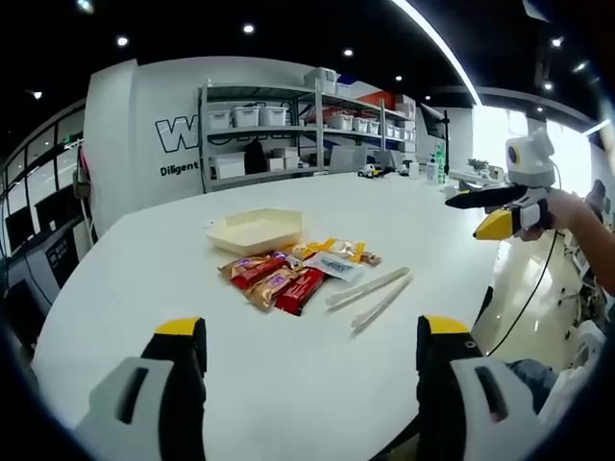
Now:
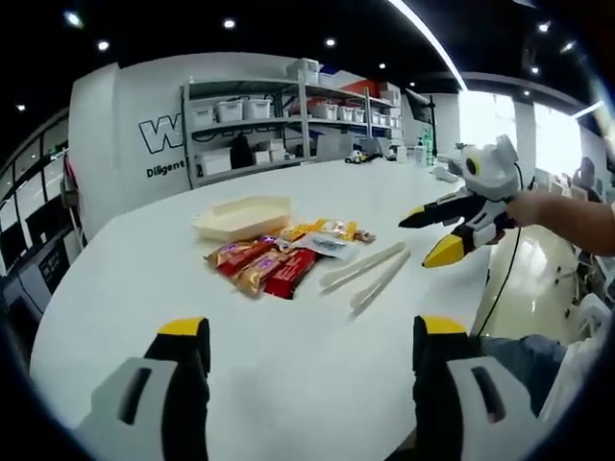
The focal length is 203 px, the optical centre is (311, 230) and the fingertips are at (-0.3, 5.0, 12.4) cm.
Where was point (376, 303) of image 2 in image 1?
[376, 324]
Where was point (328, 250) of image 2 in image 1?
[335, 271]
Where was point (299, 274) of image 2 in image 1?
[307, 292]
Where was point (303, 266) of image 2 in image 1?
[311, 285]
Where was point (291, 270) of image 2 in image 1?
[301, 289]
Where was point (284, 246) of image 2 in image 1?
[295, 264]
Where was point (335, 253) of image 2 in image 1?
[342, 274]
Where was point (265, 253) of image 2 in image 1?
[277, 270]
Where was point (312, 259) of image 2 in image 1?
[321, 279]
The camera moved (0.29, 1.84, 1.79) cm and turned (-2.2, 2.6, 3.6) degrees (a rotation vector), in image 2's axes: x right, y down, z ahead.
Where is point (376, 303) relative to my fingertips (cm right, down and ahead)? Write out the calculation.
Same point in image 1: (376, 324)
Lens distortion: too large to triangulate
Estimated depth ~ 18.7 cm
Right of the camera ~ 6.5 cm
Down from the camera ~ 7.3 cm
Offset = (right, down, depth) - fingertips = (6.5, 7.3, 18.7) - (-0.3, 5.0, 12.4) = (6.8, 2.3, 6.3) cm
Between the fingers? no
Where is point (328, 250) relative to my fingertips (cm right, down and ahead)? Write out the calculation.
Same point in image 1: (335, 271)
Lens distortion: small
Corrected for the turn = (335, 271) rotated by (2.2, -2.6, -3.6) degrees = (328, 262)
Parallax in y = 262 - 250 = 12 px
Pixels from centre = 262 - 230 = 32 px
Depth = (focal length * move down - pixels from centre * move ahead) / parallax = (203 * 1.84 - 32 * 1.79) / 12 = (373.52 - 57.28) / 12 = 316.24 / 12 = 26.4 cm
Right of the camera = (x - centre x) * depth / focal length = (328 - 311) * 26.4 / 203 = 2.2 cm
Down from the camera = (y - centre y) * depth / focal length = (250 - 230) * 26.4 / 203 = 2.6 cm
Offset = (right, down, depth) - fingertips = (2.2, 2.6, 26.4) - (-0.3, 5.0, 12.4) = (2.5, -2.4, 14.0) cm
Between the fingers? no
